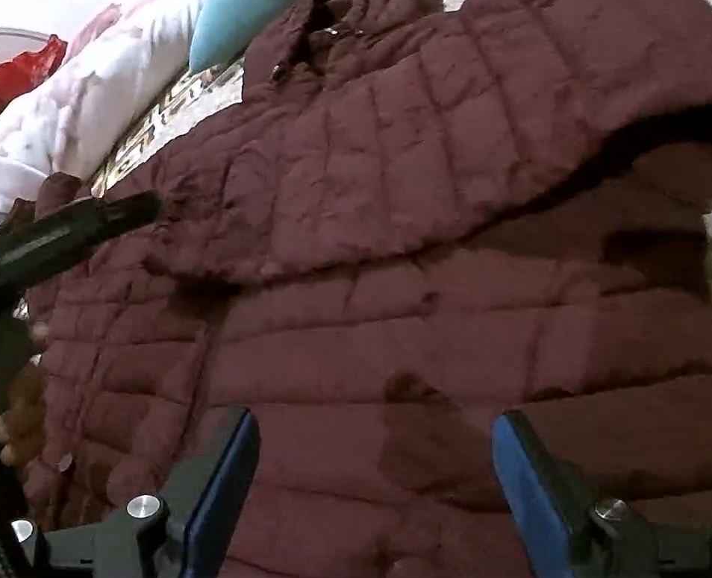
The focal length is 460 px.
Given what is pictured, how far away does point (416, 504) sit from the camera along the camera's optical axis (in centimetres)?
13.8

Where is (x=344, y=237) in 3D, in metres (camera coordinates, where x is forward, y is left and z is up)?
(0.222, 0.006, 0.025)

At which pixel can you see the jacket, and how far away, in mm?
(428, 350), 168 mm

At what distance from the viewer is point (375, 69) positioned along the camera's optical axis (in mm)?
306

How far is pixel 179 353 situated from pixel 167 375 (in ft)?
0.048

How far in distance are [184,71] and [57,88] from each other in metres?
0.283

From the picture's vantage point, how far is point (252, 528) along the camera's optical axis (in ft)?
0.539

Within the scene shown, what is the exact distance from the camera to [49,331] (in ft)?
1.154

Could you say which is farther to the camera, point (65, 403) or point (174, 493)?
point (65, 403)

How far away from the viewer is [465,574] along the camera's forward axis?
0.382ft

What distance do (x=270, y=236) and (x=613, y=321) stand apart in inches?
7.23

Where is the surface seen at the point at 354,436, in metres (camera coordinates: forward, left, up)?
(0.165, 0.001, -0.055)

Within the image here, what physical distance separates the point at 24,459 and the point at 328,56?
14.88 inches

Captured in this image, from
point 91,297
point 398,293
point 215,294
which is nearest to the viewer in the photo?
point 398,293

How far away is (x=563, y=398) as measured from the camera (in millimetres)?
130

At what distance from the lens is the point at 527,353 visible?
0.478 feet

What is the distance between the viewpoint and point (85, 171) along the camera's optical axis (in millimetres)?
692

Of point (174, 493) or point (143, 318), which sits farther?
point (143, 318)
